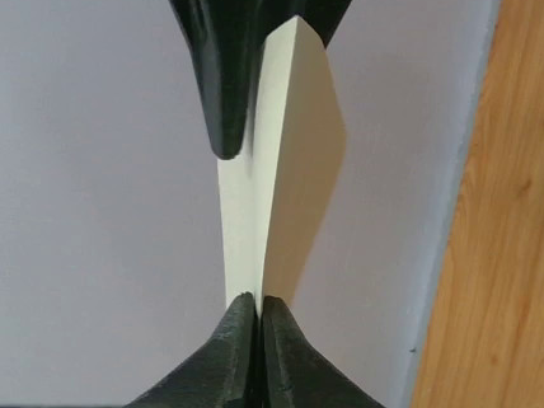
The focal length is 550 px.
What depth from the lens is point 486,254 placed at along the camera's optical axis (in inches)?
19.67

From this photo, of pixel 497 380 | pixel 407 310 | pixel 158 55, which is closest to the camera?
pixel 497 380

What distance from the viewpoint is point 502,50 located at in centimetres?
55.2

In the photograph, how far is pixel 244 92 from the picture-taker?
5.88 inches

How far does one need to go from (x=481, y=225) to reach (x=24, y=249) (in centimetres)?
41.1

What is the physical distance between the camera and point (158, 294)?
49.9cm

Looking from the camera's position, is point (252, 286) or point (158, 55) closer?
point (252, 286)

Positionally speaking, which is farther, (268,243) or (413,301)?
(413,301)

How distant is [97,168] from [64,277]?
0.10 metres

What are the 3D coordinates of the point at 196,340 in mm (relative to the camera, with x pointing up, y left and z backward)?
(-128, 71, -510)

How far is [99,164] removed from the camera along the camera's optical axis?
0.48 meters

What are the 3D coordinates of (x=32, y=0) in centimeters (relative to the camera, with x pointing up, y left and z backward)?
(17.0, 20.1, -46.7)

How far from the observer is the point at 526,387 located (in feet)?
1.38

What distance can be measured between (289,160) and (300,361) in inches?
2.70

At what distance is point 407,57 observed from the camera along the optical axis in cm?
57.9

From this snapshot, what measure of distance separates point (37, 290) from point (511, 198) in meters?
0.42

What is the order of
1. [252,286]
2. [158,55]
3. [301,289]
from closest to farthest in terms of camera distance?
1. [252,286]
2. [158,55]
3. [301,289]

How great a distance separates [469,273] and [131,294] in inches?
12.36

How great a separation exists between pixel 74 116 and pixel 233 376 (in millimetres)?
435

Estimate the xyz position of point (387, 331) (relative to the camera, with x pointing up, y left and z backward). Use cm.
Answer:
(-13.5, -12.1, -57.5)

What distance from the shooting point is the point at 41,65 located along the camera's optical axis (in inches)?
18.47

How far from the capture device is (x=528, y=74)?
51.0 centimetres

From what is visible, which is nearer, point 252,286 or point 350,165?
point 252,286
